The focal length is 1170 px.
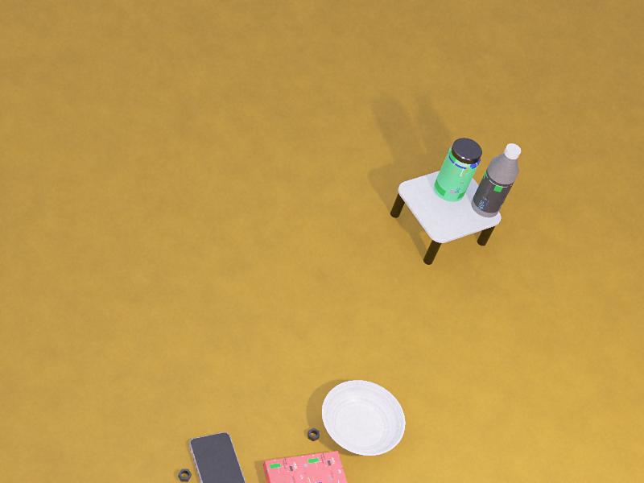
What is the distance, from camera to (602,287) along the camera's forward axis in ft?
8.079

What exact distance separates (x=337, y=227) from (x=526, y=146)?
548 mm

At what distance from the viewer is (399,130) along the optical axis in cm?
262.7

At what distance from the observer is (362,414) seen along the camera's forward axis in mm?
2135

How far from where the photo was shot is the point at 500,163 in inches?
90.56

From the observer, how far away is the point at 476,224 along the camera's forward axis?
7.804 ft

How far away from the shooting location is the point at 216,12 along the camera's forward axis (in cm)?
273.9

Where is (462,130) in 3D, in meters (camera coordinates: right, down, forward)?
(0.320, -0.254, 2.672)

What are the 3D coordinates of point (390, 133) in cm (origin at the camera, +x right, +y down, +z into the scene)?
(15.2, -24.1, 261.4)

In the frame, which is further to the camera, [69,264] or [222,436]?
[69,264]

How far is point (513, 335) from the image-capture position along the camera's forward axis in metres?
2.331

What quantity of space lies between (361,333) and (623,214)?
73.6 centimetres

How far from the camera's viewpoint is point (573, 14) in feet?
9.967

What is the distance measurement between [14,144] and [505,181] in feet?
3.228

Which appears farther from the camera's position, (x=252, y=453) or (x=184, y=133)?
(x=184, y=133)

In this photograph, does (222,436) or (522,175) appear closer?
(222,436)

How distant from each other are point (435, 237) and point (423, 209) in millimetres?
71
